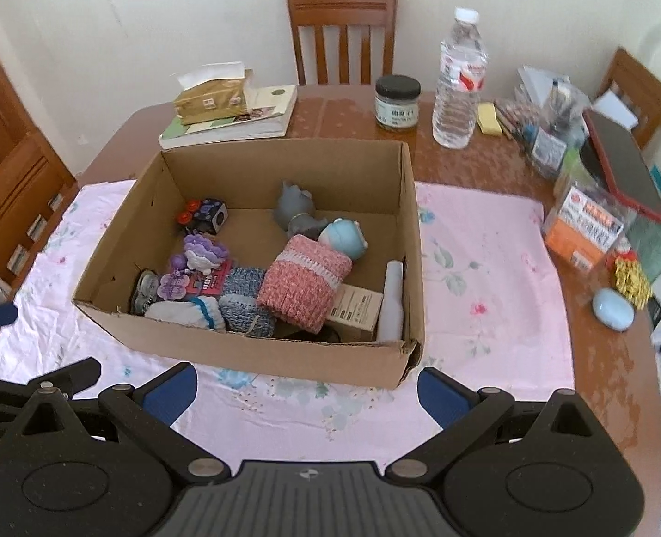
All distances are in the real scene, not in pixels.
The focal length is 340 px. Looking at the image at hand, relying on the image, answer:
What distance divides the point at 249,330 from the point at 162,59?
1.459m

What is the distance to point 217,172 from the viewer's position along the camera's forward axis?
381 mm

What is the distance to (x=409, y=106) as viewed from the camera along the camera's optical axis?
1.567 ft

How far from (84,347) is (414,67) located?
52.36 inches

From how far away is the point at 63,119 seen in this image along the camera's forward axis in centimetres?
139.1

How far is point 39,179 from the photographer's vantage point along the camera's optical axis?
0.512m

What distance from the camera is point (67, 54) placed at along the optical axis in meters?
1.055

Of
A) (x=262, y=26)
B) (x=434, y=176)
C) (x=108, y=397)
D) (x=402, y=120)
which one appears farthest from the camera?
(x=262, y=26)

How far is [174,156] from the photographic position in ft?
1.191

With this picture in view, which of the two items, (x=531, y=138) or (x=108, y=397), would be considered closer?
(x=108, y=397)

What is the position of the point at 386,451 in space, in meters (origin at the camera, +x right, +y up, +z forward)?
(0.049, -0.153, 0.259)

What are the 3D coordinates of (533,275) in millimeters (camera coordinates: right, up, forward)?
(234, -4, 347)

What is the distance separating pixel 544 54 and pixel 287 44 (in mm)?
999

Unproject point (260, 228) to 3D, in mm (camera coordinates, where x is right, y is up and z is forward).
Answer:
(-84, 49, 409)

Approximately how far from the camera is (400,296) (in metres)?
0.314

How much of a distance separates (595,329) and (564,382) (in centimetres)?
8.9

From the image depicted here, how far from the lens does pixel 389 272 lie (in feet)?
1.079

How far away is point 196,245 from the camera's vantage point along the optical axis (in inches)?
13.37

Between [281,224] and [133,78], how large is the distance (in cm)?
146.6

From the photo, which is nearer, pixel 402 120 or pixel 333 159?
pixel 333 159

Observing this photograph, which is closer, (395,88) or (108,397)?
(108,397)

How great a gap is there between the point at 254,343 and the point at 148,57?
1544 millimetres

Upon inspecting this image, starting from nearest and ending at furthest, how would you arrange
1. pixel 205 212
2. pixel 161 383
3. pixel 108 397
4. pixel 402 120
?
pixel 108 397, pixel 161 383, pixel 205 212, pixel 402 120
